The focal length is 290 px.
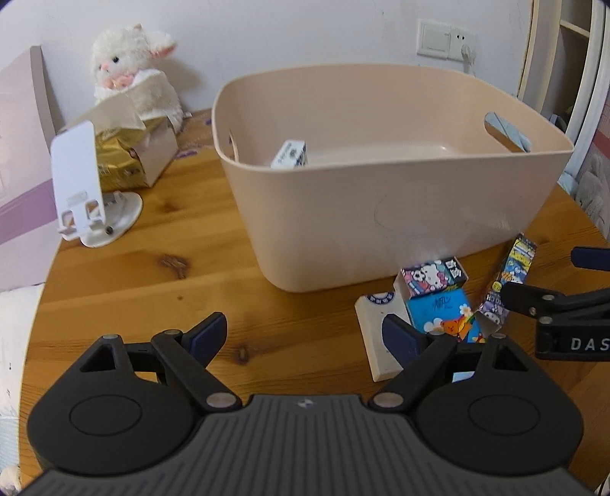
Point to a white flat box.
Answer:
(378, 332)

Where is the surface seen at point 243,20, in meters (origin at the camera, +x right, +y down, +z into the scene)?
(-0.113, -0.411, 0.379)

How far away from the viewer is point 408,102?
295 mm

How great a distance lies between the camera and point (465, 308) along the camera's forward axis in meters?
0.174

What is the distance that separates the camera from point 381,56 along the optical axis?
0.483 metres

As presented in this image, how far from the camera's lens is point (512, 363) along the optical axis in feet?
0.232

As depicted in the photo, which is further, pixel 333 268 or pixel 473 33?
pixel 473 33

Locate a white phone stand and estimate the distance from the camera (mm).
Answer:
[82,187], 216 mm

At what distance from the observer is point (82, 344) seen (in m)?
0.182

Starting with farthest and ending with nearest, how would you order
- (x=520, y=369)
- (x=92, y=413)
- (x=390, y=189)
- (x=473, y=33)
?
(x=473, y=33) > (x=390, y=189) > (x=520, y=369) > (x=92, y=413)

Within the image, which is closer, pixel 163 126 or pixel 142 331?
pixel 142 331

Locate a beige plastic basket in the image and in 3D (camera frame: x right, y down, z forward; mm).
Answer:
[381, 214], at (40, -19, 146)

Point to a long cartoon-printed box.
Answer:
(509, 279)

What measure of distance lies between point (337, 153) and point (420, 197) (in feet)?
0.680

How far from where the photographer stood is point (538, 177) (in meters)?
0.152

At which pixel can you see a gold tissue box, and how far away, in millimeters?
(126, 160), 287 millimeters

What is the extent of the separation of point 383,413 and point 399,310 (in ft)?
0.451

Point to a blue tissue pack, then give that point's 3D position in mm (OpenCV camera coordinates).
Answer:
(444,311), at (93, 42, 174)

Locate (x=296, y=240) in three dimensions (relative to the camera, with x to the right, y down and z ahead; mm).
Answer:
(-6, -5, 155)

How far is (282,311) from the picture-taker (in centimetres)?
20.5

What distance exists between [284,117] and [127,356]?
27.4 centimetres

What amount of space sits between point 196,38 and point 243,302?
0.480 meters

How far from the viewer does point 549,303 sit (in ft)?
0.354
